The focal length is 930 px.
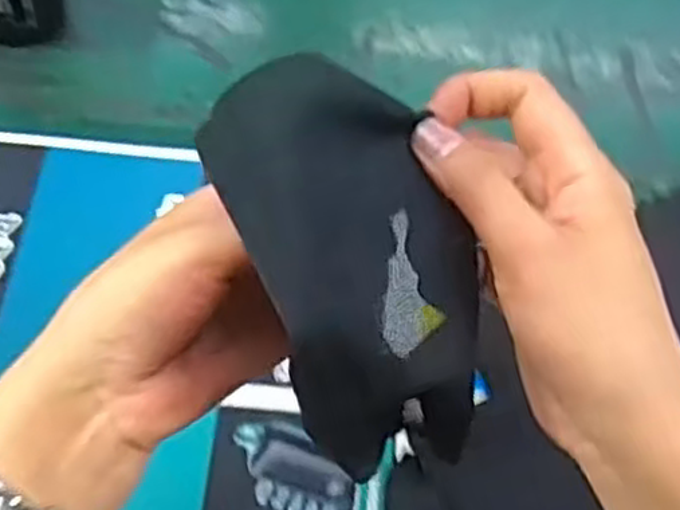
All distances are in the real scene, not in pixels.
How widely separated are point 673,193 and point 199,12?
32.7cm

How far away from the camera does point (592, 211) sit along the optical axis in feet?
1.018

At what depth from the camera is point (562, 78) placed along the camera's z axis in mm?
622

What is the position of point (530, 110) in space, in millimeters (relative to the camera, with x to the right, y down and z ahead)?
(67, -50, 326)

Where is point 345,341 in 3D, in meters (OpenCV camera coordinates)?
(0.002, 0.027, 0.293)

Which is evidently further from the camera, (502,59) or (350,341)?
(502,59)

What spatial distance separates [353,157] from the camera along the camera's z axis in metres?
0.310

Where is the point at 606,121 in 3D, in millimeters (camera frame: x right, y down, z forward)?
(172, -86, 602)

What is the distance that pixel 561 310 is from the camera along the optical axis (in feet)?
0.963

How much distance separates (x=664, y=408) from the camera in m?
0.291

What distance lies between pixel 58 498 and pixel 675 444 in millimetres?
202

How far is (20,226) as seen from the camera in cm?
52.2

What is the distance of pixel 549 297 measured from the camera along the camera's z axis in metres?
0.295

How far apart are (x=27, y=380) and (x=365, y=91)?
5.89 inches

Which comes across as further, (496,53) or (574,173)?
(496,53)

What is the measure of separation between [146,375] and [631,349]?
0.160 meters

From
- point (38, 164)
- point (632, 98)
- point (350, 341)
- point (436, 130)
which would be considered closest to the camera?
point (350, 341)

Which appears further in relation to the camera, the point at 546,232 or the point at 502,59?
the point at 502,59

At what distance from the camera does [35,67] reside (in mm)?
595

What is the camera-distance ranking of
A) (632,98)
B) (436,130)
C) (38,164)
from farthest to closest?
(632,98) → (38,164) → (436,130)

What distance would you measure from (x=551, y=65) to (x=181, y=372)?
0.395 metres

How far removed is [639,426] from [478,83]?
128 millimetres

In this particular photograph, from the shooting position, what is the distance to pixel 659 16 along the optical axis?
75.2cm
